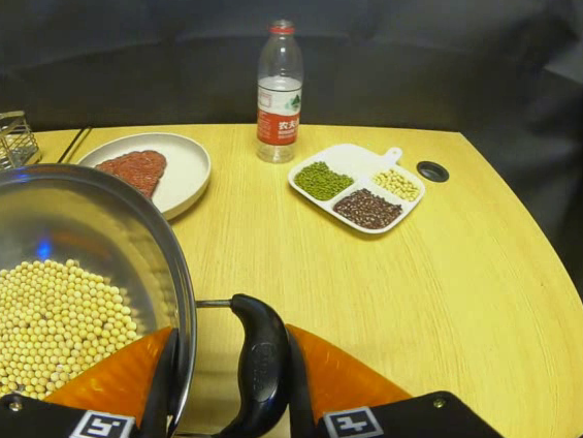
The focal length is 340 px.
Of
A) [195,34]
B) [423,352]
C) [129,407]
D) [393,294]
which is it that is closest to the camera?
[129,407]

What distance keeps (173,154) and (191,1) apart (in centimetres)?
28.9

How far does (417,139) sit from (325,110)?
18.1 cm

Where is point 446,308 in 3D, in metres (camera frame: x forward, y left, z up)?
(0.308, -0.165, -0.105)

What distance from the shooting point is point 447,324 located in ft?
0.96

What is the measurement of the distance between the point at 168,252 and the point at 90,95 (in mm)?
533

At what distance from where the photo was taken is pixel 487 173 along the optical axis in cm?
50.1

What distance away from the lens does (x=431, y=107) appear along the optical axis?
56.4 cm

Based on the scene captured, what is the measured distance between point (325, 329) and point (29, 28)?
70.1 centimetres

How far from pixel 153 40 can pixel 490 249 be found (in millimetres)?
613

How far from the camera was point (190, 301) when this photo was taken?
0.422 ft

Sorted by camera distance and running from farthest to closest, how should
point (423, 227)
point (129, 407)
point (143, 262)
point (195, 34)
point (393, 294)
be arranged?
1. point (195, 34)
2. point (423, 227)
3. point (393, 294)
4. point (143, 262)
5. point (129, 407)

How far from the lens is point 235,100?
0.54m

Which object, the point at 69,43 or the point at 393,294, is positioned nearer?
the point at 393,294

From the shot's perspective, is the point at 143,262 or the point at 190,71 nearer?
the point at 143,262

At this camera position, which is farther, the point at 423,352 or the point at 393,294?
the point at 393,294

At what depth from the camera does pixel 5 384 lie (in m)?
0.12

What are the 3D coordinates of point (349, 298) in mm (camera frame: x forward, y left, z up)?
(317, -59, -88)

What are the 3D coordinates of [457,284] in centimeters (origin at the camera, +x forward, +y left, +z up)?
(33.1, -18.8, -8.4)

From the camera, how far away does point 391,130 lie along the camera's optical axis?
58.3 cm

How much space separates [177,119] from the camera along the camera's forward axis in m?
0.55

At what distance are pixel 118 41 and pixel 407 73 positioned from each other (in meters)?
0.51

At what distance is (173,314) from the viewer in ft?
0.46
